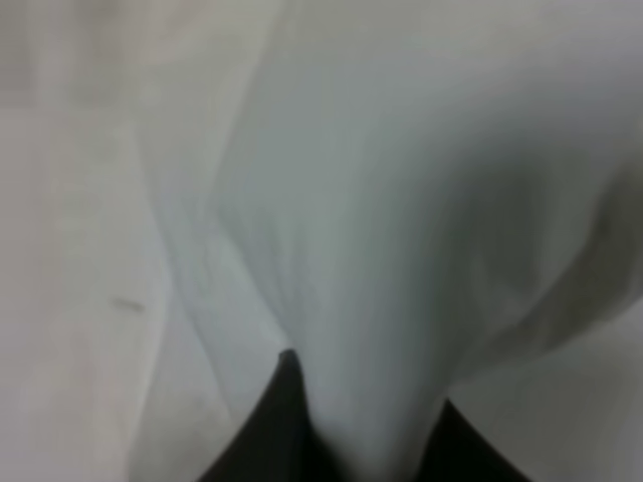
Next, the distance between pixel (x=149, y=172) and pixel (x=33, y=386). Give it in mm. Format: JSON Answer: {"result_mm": 86}
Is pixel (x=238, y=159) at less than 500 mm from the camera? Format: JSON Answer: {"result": true}
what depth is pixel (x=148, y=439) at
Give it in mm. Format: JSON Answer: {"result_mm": 237}
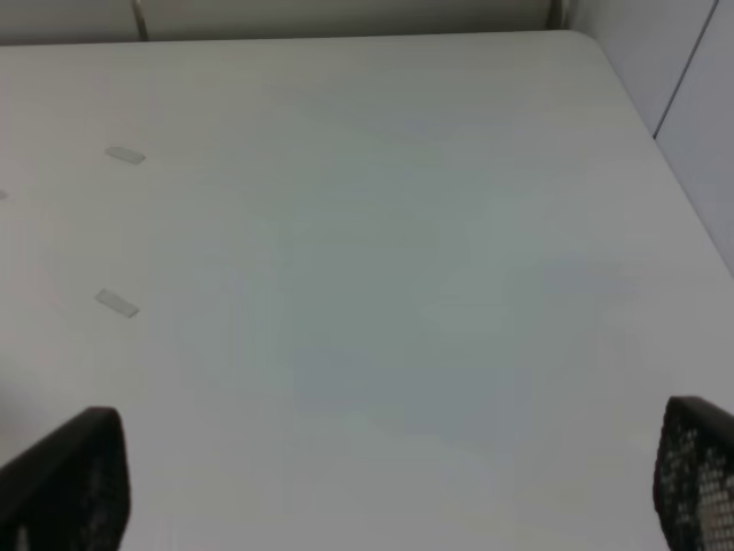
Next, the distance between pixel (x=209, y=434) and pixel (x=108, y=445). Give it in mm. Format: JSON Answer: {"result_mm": 300}
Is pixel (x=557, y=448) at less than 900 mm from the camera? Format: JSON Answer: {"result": true}
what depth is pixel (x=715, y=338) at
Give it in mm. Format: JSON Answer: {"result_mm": 452}
